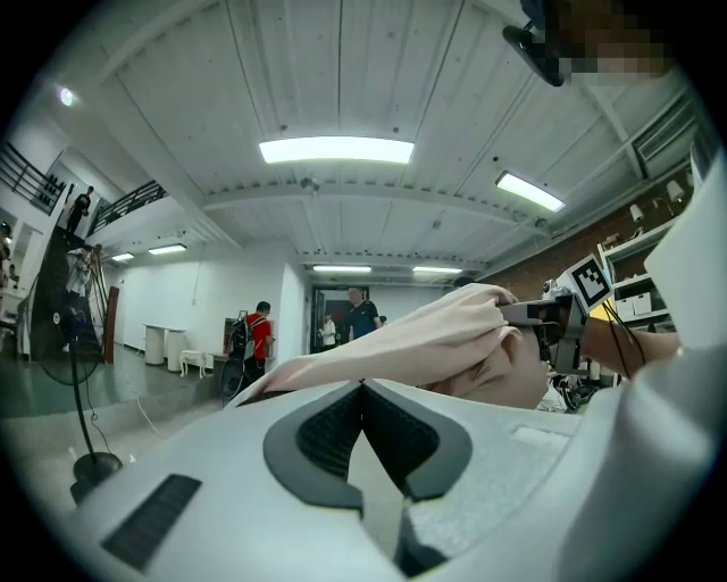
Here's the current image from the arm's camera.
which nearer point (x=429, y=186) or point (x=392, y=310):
point (x=429, y=186)
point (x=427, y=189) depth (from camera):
7 feet
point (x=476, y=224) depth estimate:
9 feet
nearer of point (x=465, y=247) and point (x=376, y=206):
point (x=376, y=206)
